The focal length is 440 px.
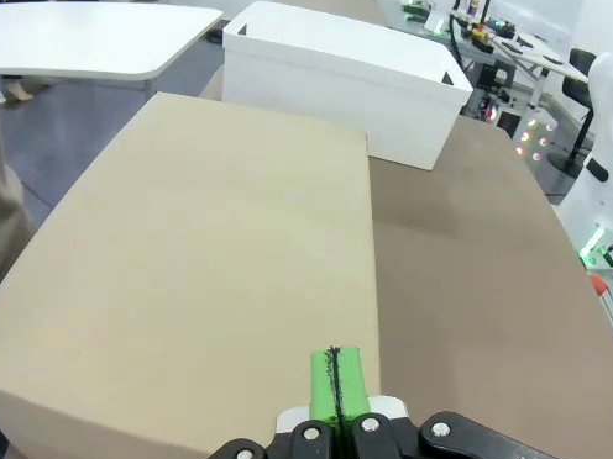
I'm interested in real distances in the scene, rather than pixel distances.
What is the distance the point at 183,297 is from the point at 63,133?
2481mm

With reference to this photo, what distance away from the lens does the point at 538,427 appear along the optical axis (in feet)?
1.099

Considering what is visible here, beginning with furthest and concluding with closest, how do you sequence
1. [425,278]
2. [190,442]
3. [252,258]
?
1. [425,278]
2. [252,258]
3. [190,442]

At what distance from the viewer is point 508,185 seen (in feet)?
2.247

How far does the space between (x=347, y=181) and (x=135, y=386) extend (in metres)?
0.224

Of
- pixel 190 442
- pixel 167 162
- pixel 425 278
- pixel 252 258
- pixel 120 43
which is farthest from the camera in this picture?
pixel 120 43

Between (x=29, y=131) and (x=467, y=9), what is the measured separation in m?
3.115

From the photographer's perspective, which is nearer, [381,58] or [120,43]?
[381,58]

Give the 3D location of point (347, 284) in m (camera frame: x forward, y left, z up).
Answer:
(0.263, -0.025, -0.033)

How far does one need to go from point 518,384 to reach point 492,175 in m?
0.415

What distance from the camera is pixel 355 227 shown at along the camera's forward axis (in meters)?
0.305

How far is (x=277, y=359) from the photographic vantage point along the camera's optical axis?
0.705ft

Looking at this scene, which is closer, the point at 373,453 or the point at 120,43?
the point at 373,453

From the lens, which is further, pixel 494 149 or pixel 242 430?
pixel 494 149

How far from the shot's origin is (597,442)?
328 millimetres

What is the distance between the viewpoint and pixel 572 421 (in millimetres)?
345

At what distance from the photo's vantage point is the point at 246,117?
40.5 cm

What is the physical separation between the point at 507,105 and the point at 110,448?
3.038m

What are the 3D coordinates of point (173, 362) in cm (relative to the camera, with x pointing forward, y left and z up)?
(20.2, 6.4, -6.3)

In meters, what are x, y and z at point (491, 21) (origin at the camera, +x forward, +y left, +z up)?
(2.692, -1.266, 1.459)

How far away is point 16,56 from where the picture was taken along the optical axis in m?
0.846

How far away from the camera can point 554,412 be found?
0.351m

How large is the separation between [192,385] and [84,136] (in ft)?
8.076
